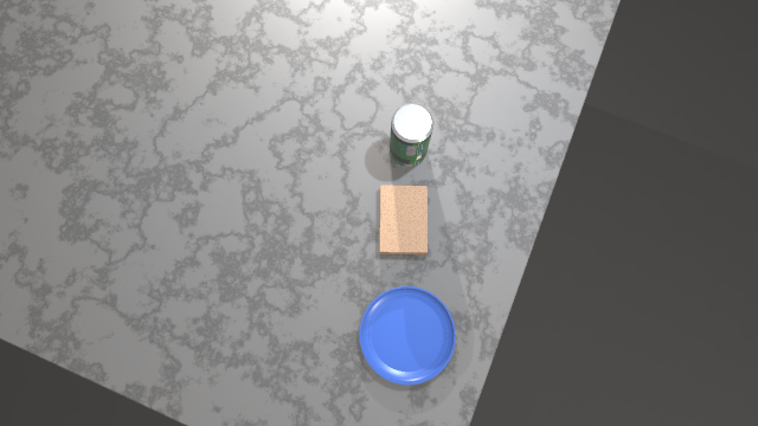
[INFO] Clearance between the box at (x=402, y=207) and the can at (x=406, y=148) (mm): 39
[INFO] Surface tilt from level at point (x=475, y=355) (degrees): 0
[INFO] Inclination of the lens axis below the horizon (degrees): 76
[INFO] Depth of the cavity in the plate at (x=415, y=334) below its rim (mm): 12
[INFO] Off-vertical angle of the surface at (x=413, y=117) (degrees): 90
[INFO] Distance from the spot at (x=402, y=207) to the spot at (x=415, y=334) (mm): 208
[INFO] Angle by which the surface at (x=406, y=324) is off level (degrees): 0
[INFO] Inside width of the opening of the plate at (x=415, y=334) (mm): 148
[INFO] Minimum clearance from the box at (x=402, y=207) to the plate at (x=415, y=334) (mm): 54
